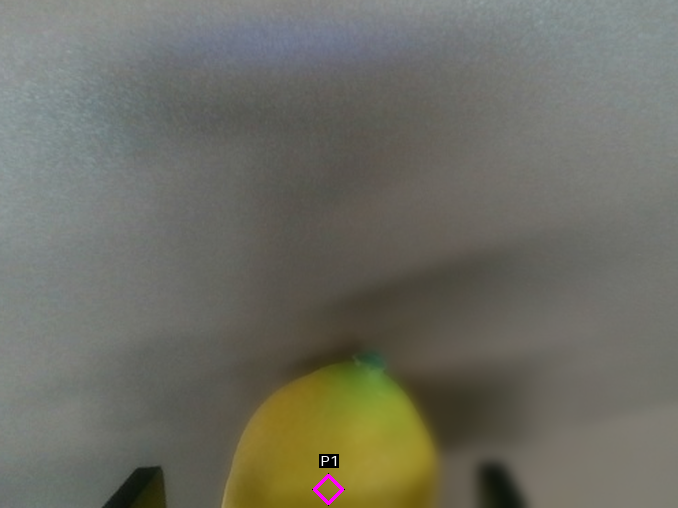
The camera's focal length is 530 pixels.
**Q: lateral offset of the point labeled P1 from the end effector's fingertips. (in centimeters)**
right: 0.3 centimeters

